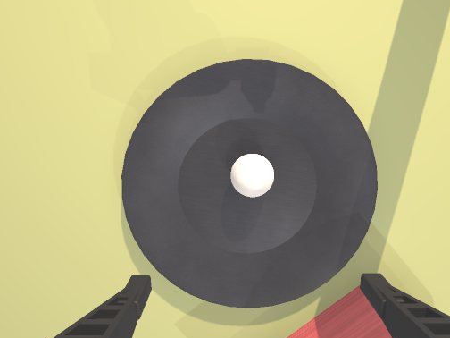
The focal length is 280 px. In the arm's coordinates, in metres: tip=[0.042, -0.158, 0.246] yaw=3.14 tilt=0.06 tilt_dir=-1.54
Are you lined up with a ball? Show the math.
Ball: at (252, 175)
Going straight down, the gripper lands at: (240, 191)
Error right in the image ≈ 0.009 m
Error up in the image ≈ 0.023 m
Image right, in the arm's axes = (cos(yaw), sin(yaw)) = (cos(3.14), sin(3.14)) = (-1.000, 0.002)
Image up, in the arm's axes = (-sin(yaw), cos(yaw)) = (-0.002, -1.000)
Move = error right × image right + error up × image up = 0.009 × (-1.000, 0.002) + 0.023 × (-0.002, -1.000) = (-0.009, -0.023) m
Target = tip + move = (0.042, -0.158) + (-0.009, -0.023) = (0.033, -0.181) m
Distance to move = √((-0.009)² + (-0.023)²) = 0.025 m
Lined up (within 0.02 m)? 0.025 ≥ 0.02, so no
